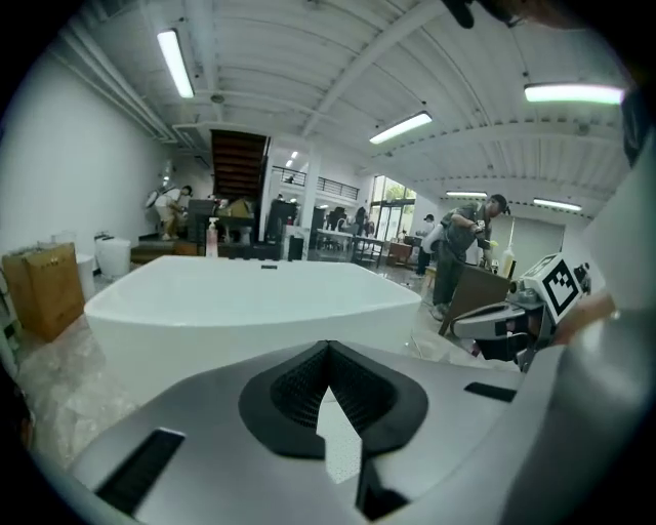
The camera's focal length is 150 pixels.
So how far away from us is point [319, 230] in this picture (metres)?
about 3.52 m

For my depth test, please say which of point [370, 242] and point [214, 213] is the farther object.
point [370, 242]

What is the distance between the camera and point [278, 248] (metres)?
about 3.35 m

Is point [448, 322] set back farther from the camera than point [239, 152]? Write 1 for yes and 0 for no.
0

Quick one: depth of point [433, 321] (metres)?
about 1.69 m

